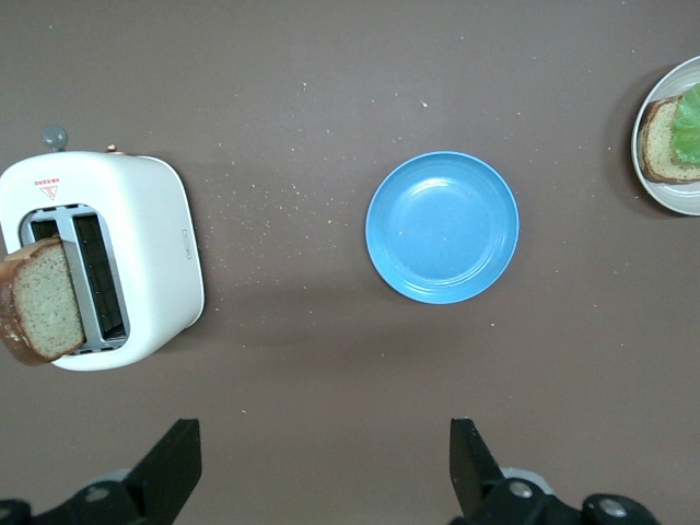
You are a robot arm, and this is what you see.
Input: Determine, in the wrist camera frame, whether the TCP must shift up or down to point straight at the toaster seen at column 153, row 252.
Output: up
Input: The toaster seen at column 153, row 252 is on the left or the right of the end effector?
Output: left
Input: find the forward offset of the toaster seen at column 153, row 252 from the fingertips along the approach axis
Answer in millimetres.
Output: 284
